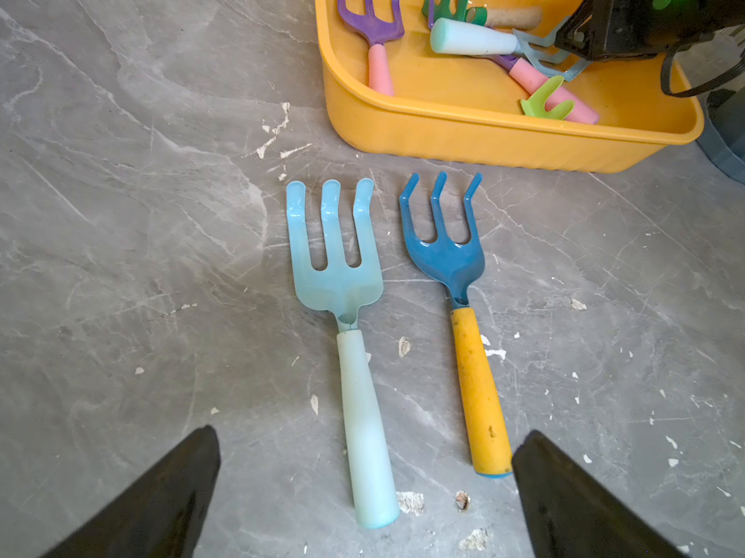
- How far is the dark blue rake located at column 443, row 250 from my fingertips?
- 183 mm
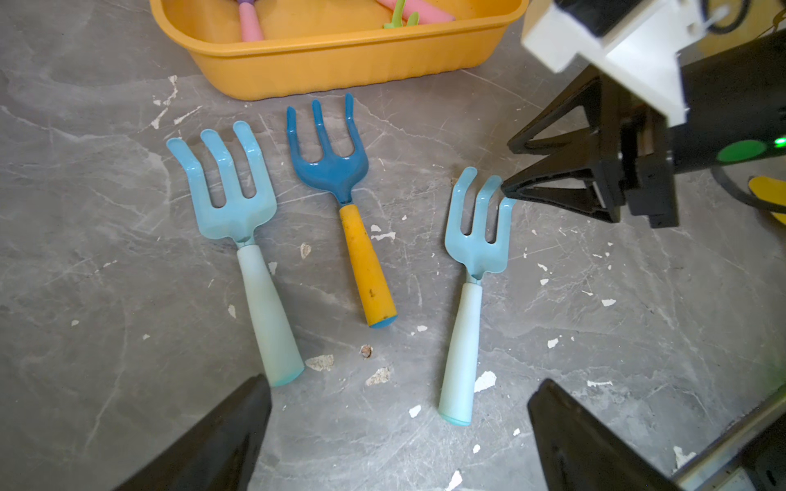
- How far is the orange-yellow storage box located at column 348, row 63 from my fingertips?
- 270 mm
